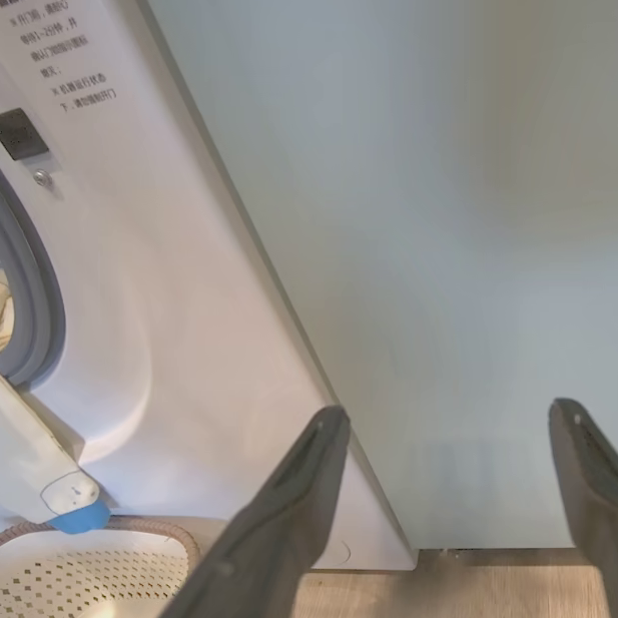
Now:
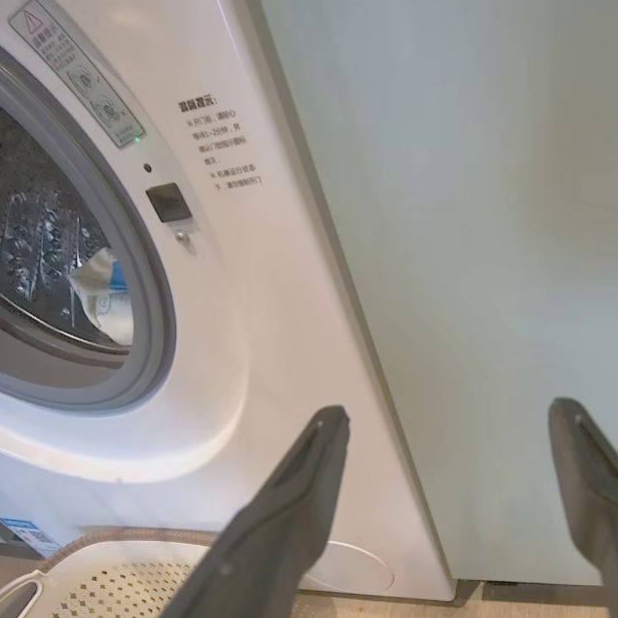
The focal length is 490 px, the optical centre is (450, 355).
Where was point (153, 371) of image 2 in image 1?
[45, 345]
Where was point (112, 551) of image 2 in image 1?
[45, 541]
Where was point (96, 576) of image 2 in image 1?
[29, 569]
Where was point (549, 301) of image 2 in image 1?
[493, 239]
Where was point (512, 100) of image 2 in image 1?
out of view
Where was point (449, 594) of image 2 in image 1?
[411, 564]
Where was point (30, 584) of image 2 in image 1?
out of view
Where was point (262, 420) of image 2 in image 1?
[177, 394]
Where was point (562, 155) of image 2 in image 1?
[496, 44]
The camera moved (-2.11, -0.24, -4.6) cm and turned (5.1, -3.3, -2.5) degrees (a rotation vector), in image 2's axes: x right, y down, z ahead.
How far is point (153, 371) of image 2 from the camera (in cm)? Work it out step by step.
Match in image 1: (45, 345)
Lens distortion: too large to triangulate
Depth ≈ 39.5 cm
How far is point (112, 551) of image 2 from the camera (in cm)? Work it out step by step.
Match in image 1: (45, 541)
Lens distortion: too large to triangulate
Depth ≈ 54.8 cm
